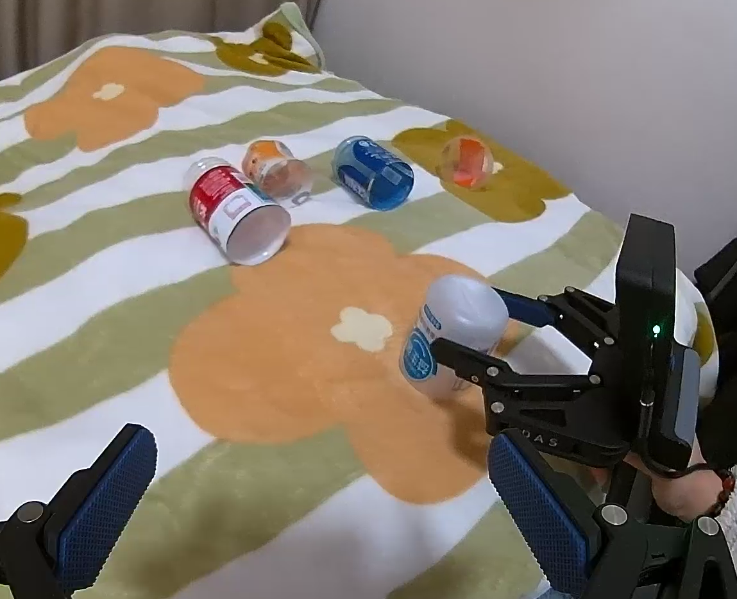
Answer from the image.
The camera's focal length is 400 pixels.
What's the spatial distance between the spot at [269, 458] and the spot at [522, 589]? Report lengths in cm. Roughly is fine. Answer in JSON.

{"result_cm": 20}

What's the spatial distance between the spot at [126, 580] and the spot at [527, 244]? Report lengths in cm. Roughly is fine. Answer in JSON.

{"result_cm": 55}

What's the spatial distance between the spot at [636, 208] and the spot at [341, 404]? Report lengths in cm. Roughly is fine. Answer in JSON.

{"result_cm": 74}

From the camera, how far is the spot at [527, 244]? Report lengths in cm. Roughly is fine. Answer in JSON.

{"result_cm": 50}

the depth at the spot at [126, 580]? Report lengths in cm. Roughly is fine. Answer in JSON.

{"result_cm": 15}

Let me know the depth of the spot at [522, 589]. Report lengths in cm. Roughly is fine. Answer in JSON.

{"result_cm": 20}

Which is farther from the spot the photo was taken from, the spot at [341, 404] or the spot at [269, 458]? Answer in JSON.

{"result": "spot at [341, 404]"}

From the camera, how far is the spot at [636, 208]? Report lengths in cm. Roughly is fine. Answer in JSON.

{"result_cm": 66}

